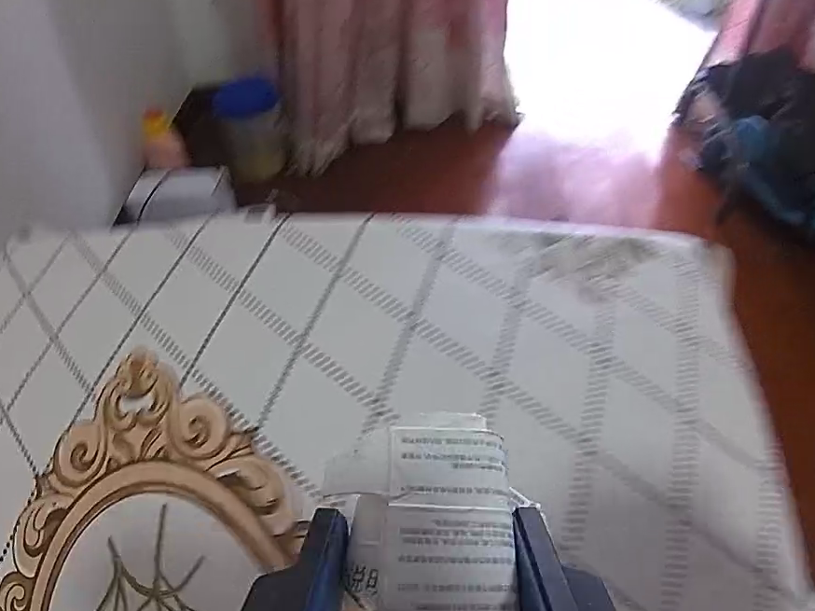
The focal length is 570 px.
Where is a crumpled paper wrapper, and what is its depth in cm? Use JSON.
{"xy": [439, 542], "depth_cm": 10.1}
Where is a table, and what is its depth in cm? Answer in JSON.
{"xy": [606, 376], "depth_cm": 32.6}
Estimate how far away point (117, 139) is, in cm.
89.6
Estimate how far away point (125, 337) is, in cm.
33.1
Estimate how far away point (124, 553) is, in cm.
25.5
